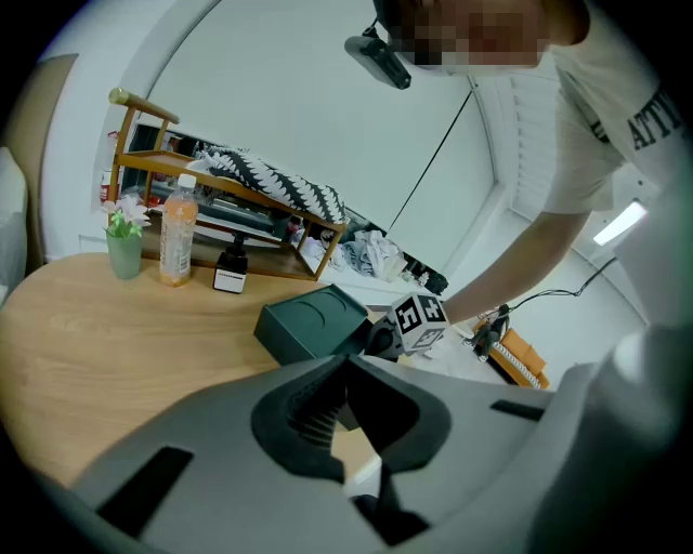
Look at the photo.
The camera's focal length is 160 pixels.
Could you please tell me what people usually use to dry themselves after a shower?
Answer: A towel
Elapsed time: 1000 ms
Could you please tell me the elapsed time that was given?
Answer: 1000 ms
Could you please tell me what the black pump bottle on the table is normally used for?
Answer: Dispensing liquid
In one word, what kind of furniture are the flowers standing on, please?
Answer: Table
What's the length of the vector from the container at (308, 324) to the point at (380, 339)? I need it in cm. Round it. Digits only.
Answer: 17
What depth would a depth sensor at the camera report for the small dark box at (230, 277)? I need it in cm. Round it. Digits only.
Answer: 32
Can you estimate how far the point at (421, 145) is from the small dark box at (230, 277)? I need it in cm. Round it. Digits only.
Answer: 152
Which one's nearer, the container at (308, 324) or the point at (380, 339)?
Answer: container at (308, 324)
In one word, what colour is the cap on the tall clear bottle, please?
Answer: White
